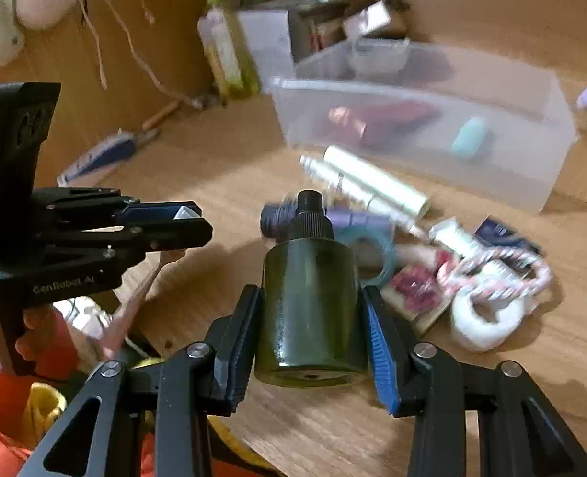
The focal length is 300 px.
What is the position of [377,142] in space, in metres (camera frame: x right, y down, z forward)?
(0.071, -0.080, 0.233)

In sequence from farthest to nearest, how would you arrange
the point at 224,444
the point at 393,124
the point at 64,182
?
the point at 64,182
the point at 224,444
the point at 393,124

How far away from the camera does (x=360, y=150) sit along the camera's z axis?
0.833ft

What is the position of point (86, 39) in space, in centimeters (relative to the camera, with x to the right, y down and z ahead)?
(-33.1, -30.0, 29.6)

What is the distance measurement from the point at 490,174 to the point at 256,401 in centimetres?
21.8

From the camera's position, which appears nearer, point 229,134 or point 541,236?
point 541,236

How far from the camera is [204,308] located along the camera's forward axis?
18.9 centimetres

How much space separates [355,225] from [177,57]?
1.623 ft

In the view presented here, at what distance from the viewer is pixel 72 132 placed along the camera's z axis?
356mm

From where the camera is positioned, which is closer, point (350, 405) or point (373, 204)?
point (350, 405)

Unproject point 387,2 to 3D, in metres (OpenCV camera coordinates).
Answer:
(0.127, -0.327, 0.300)

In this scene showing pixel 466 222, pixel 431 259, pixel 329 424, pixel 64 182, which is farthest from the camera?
pixel 64 182

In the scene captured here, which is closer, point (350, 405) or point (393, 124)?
point (350, 405)

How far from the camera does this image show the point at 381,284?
0.496 ft

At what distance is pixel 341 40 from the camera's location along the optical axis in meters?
0.366

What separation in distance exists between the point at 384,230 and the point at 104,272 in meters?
0.151

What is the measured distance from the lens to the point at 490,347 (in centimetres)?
11.4

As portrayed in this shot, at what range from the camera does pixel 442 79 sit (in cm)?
27.7

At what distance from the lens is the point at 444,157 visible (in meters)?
0.200

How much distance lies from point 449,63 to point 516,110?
9.4 cm

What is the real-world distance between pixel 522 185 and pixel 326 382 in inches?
7.57

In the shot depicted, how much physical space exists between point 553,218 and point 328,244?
19.4 cm

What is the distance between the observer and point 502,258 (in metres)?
0.145
